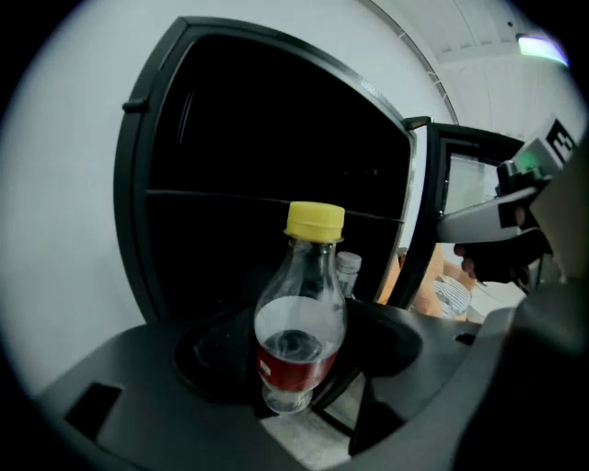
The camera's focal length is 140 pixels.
pixel (320,233) to pixel (392,118) straight line (centimeters): 22.8
pixel (288,314) camera depth (centimeters): 6.3
d(pixel (298,329), pixel (306,212)) (centimeters): 5.8
pixel (396,120)/pixel (320,233) farther from lens: pixel (396,120)
straight-line distance pixel (288,314) to pixel (282,295) (centimeters): 1.0
pixel (282,295) z distance from camera (centimeters): 6.7
pixel (298,329) z-depth (centimeters): 6.1
